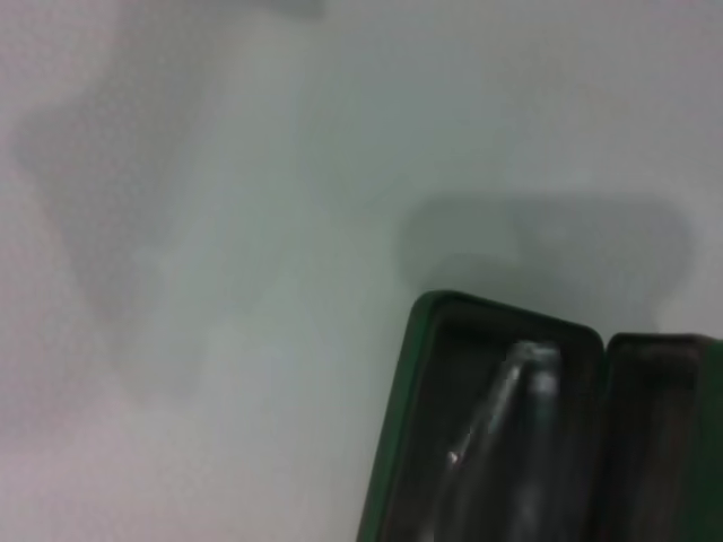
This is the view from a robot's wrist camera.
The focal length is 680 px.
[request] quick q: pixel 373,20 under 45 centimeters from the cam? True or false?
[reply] True.
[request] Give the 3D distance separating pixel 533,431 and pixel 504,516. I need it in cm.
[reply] 2.9 centimeters.
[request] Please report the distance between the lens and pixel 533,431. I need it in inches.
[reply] 9.0 inches.
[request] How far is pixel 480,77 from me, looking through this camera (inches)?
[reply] 9.3 inches.
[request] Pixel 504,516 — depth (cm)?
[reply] 22.3 centimeters.
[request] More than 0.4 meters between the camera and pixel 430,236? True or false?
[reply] False.
